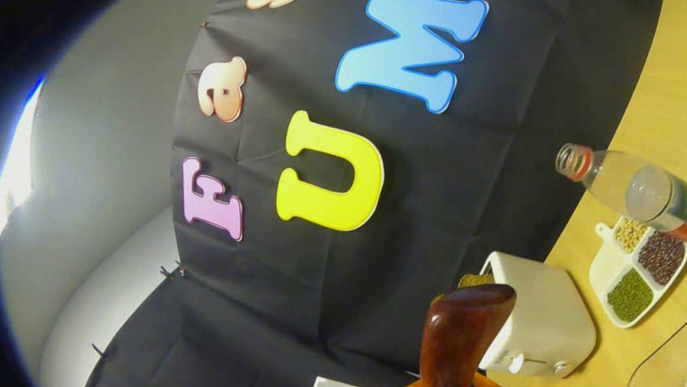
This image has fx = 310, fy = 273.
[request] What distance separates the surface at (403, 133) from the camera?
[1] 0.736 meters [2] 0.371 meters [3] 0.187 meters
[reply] 1
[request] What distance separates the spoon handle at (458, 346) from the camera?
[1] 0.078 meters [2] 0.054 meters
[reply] 1
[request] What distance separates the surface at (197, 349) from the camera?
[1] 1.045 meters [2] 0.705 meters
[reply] 1
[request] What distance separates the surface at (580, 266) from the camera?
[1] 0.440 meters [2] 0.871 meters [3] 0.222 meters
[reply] 1
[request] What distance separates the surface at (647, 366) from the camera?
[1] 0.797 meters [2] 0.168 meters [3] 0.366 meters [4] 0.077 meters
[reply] 2
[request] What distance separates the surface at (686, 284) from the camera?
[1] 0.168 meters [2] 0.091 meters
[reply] 1
